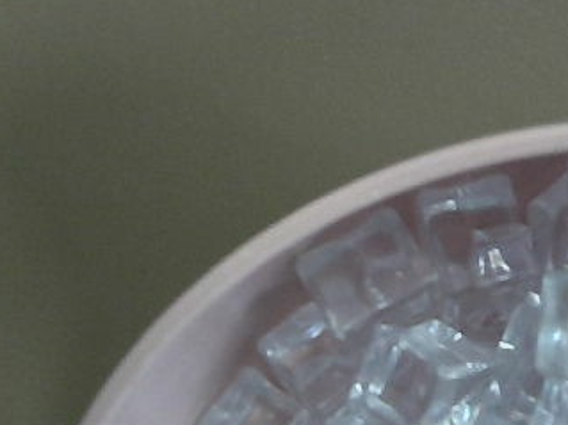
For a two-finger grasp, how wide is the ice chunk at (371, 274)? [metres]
0.024 metres
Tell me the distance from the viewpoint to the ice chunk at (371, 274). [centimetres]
17.2 centimetres
